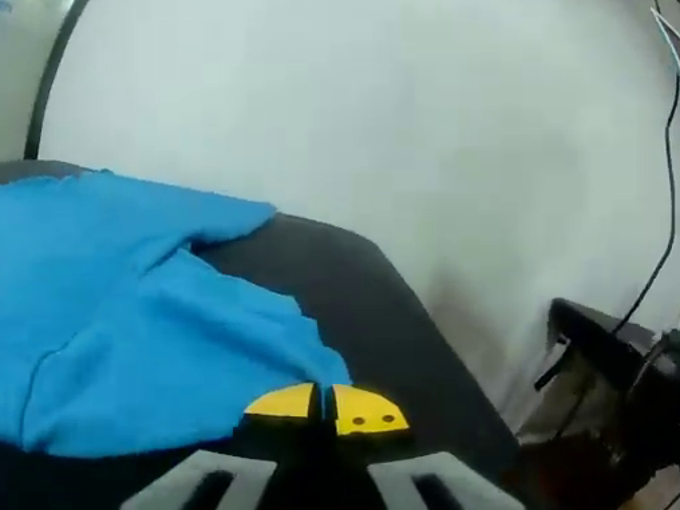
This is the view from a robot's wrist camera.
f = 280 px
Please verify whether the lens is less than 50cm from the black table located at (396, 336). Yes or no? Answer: yes
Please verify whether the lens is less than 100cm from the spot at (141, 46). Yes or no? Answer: yes
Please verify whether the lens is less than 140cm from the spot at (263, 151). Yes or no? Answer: yes
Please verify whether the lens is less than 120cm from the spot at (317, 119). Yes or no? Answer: yes
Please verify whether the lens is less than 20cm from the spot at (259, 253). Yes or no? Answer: no
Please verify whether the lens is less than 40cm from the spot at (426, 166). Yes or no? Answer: no
